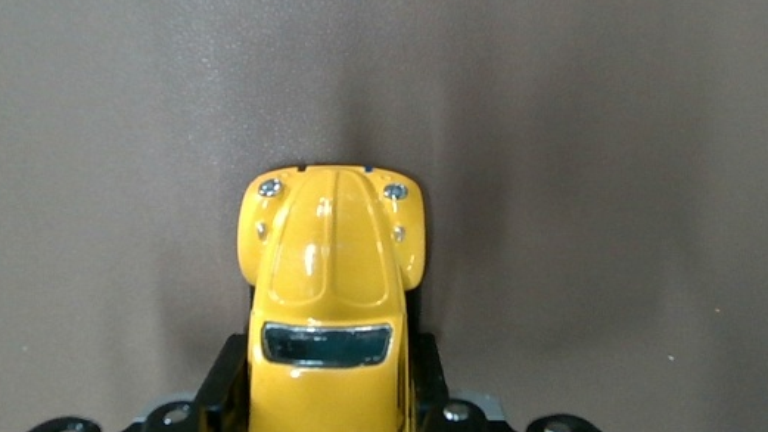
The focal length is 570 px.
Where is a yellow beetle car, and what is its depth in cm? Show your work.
Position in the image: (329, 236)
Endpoints: (249, 330), (407, 330)
Size in the image = 407 - 249 = 158 px
Actual size ~ 3.7 cm
Distance = focal length * actual size / size in the image = 570 * 3.7 / 158 = 13.3 cm
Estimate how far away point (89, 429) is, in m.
0.111
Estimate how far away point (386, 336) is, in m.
0.134
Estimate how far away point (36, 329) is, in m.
0.158
